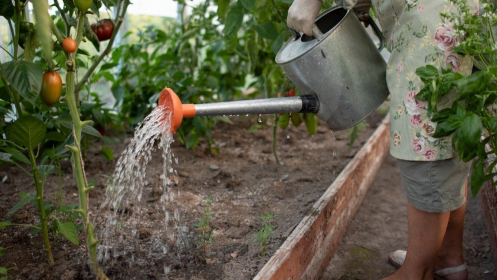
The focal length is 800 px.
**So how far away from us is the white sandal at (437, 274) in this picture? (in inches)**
85.3 inches.

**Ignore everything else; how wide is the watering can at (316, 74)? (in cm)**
23.9 centimeters.

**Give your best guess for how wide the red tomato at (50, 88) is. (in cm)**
4.1 centimeters.

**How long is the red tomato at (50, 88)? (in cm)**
7.7 centimeters.

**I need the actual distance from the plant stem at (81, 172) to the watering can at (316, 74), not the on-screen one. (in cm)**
59.1 centimeters.

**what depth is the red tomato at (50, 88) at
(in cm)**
167.4 centimeters.

